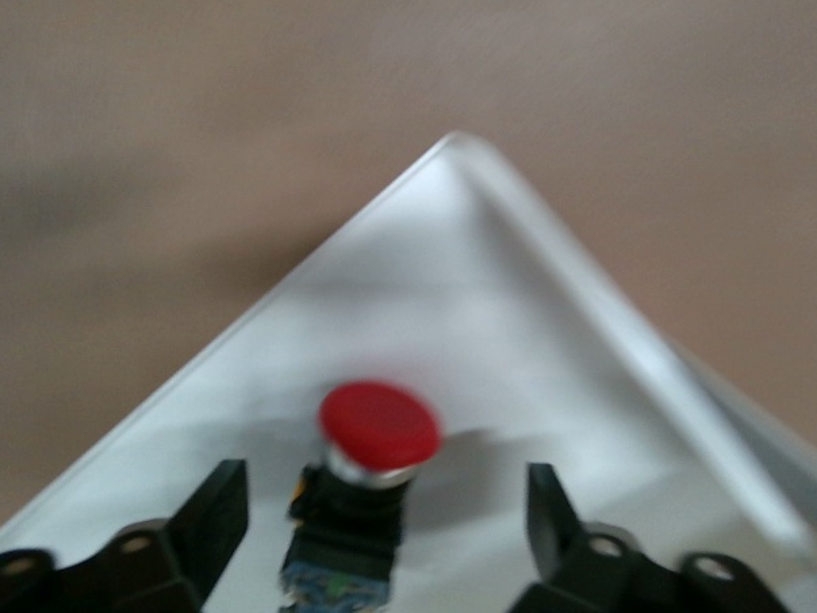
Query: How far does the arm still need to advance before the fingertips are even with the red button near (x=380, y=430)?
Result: 0.04 meters.
